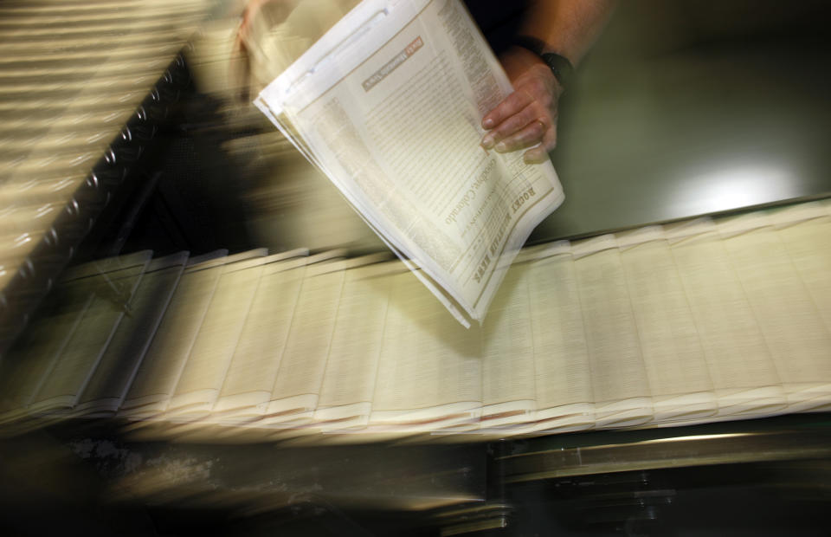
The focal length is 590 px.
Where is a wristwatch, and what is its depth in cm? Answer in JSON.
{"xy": [548, 58], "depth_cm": 58.4}
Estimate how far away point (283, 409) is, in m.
0.43
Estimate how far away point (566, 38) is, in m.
0.60
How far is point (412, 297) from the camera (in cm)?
49.2
